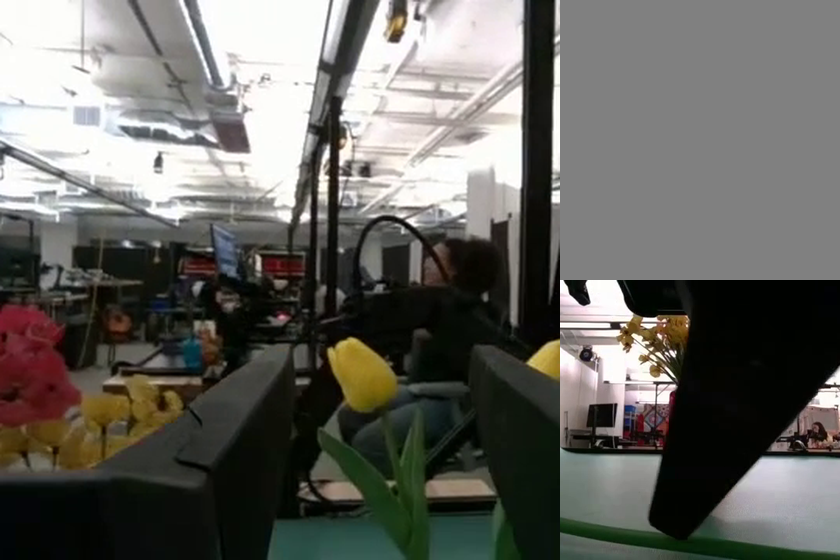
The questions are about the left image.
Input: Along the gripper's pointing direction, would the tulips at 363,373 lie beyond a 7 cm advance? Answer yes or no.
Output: Yes.
